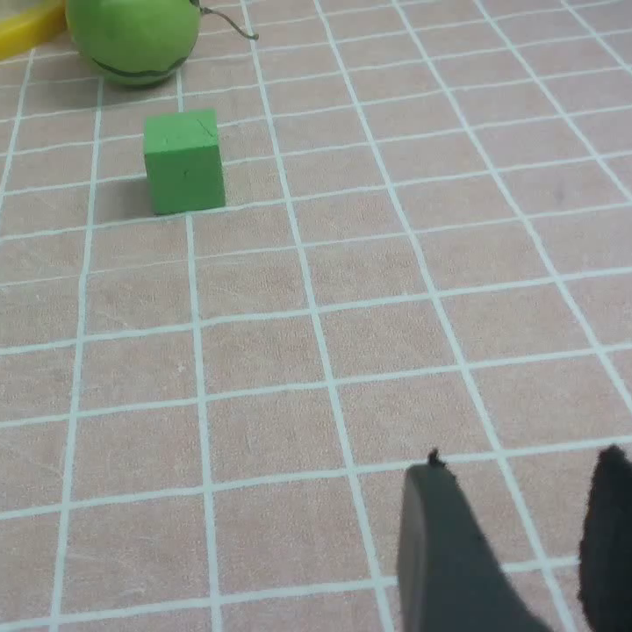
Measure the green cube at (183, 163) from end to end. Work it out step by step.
Physical span: about 4.7 cm
Endpoints: (177, 114), (189, 210)
Apparent span = sqrt((189 - 177)^2 + (210 - 114)^2) = 97 px
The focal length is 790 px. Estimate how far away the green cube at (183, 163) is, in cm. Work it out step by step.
Depth = focal length * physical span / apparent span = 790 * 4.7 / 97 = 38.3 cm
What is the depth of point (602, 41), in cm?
46.1
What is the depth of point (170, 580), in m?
0.250
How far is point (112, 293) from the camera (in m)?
0.354
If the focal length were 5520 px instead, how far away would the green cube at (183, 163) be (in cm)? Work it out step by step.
Depth = focal length * physical span / apparent span = 5520 * 4.7 / 97 = 267.5 cm
